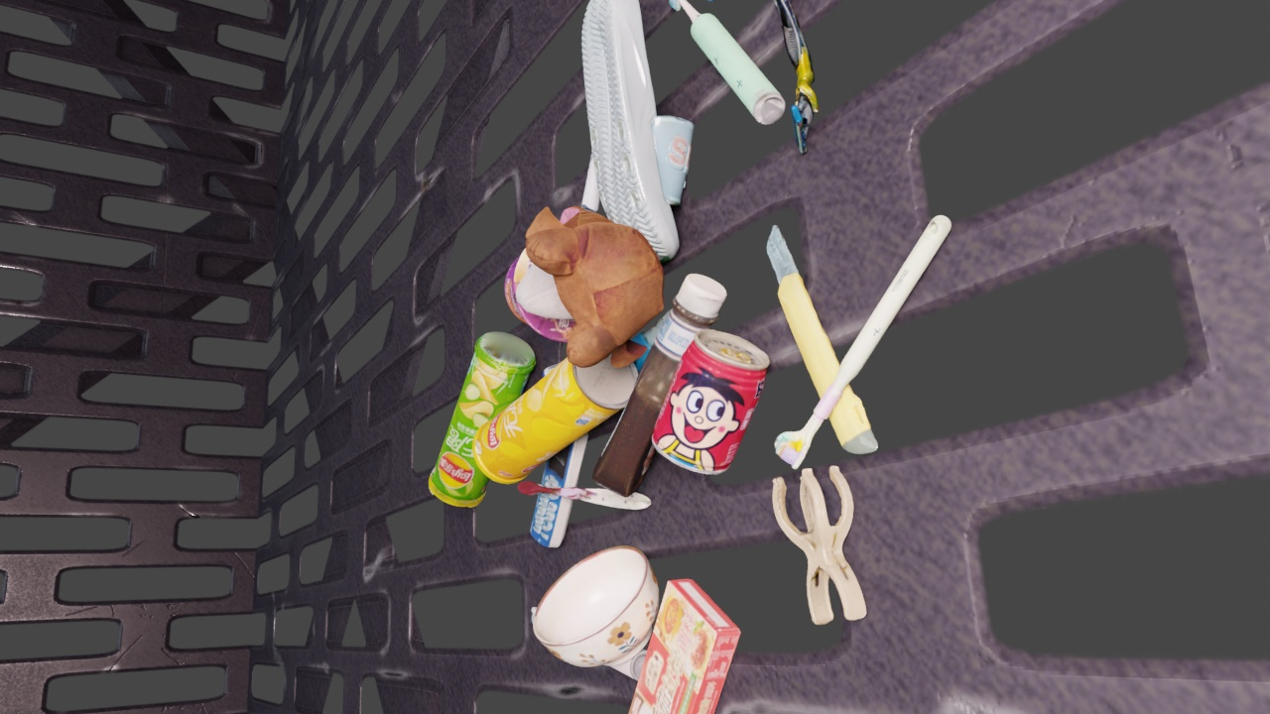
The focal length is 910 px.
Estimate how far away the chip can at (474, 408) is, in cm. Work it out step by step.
Opposite edges: (511, 334), (453, 506)
True size across the view ~ 21.5 cm
Apparent size = sqrt((511 - 453)**2 + (506 - 334)**2) = 182 px
Depth = focal length * true size / apparent size = 910 * 21.5 / 182 = 107.5 cm
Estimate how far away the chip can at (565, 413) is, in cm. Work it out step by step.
Opposite edges: (481, 472), (633, 364)
True size across the view ~ 18.1 cm
Apparent size = sqrt((633 - 481)**2 + (472 - 364)**2) = 186 px
Depth = focal length * true size / apparent size = 910 * 18.1 / 186 = 88.6 cm
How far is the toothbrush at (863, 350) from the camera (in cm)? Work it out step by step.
Opposite edges: (941, 214), (783, 460)
True size across the view ~ 18.8 cm
Apparent size = sqrt((941 - 783)**2 + (460 - 214)**2) = 292 px
Depth = focal length * true size / apparent size = 910 * 18.8 / 292 = 58.6 cm
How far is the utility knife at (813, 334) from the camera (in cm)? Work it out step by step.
Opposite edges: (766, 243), (865, 453)
True size across the view ~ 16.3 cm
Apparent size = sqrt((865 - 766)**2 + (453 - 243)**2) = 232 px
Depth = focal length * true size / apparent size = 910 * 16.3 / 232 = 63.9 cm
